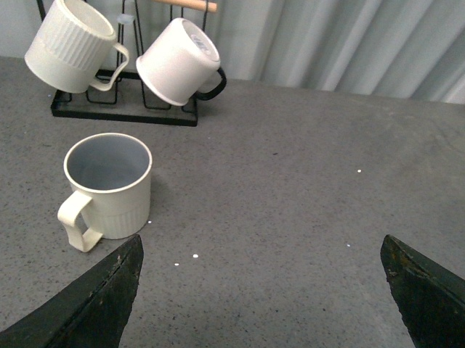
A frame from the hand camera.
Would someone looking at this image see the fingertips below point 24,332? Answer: No.
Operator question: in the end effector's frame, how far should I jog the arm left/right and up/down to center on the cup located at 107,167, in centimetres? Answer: 15.4 cm to the left, 8.7 cm down.
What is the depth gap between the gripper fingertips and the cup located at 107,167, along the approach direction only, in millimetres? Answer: 218 mm.
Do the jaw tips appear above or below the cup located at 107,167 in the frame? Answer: Below.
